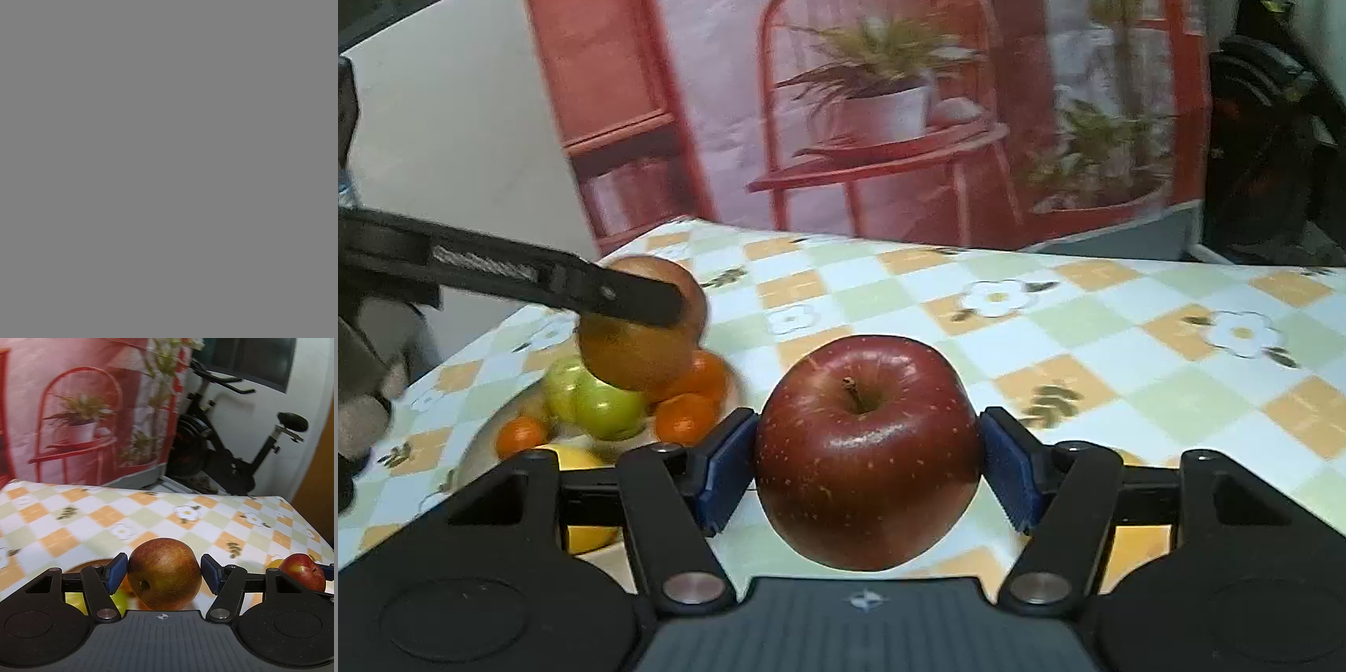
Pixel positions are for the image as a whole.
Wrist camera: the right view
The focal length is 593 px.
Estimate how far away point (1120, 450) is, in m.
0.265
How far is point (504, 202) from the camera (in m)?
1.109
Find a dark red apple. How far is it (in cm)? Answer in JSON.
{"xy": [868, 456], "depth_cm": 11.1}
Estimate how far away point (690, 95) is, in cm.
85.1
